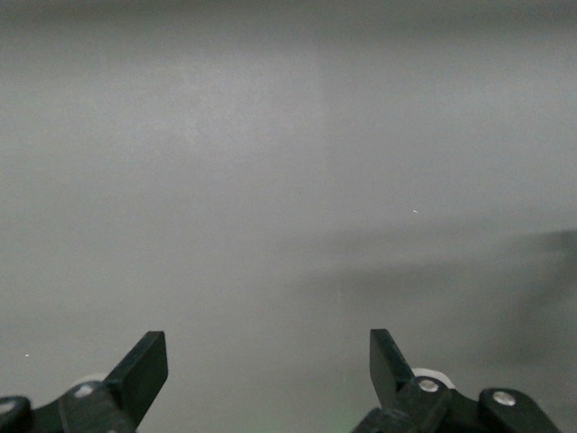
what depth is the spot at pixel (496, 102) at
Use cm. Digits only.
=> 54.4
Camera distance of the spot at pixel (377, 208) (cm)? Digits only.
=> 57.3
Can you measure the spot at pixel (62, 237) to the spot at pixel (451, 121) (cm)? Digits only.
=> 66.3
